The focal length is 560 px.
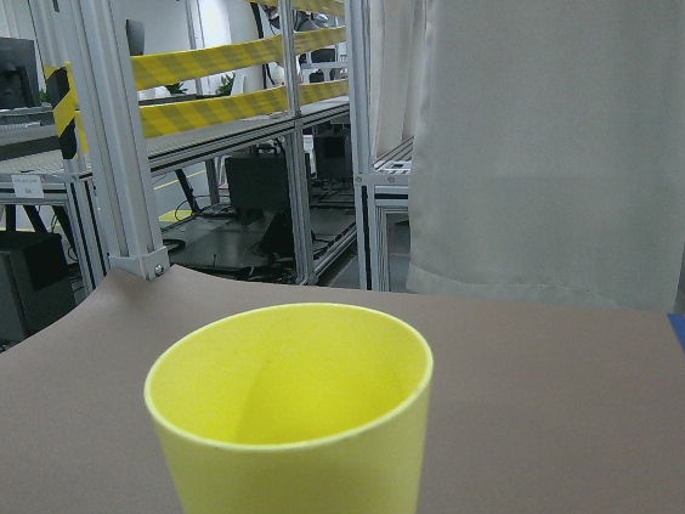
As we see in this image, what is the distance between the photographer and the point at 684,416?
0.881ft

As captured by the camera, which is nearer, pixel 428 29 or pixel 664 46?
pixel 664 46

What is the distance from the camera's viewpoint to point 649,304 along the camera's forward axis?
0.862m

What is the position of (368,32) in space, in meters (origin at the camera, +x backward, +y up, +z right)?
(-0.991, 0.396, 0.046)

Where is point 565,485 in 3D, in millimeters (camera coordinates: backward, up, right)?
(-234, -96, 94)

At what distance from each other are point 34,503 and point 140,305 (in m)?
0.185

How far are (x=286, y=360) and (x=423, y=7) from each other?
127.3 centimetres

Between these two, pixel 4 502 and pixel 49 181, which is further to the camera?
pixel 49 181

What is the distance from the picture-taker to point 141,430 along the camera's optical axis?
0.973 feet

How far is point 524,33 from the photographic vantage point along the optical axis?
33.39 inches

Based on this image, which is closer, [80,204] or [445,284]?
[445,284]

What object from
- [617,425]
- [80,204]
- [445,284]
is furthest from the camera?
[80,204]

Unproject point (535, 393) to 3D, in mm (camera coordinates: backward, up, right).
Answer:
(-298, -73, 103)

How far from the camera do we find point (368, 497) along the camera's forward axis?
13.6 centimetres

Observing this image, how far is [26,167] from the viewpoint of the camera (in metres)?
1.341

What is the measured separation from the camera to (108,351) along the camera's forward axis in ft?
1.233

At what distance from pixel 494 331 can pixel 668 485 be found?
0.493ft

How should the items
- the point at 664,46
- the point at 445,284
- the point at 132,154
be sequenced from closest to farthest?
the point at 132,154
the point at 664,46
the point at 445,284

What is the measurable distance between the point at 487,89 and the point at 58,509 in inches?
32.20

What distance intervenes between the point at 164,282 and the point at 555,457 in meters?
0.315

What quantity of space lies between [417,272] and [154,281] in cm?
63.3

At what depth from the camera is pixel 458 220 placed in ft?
3.149

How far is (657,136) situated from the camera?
794 mm
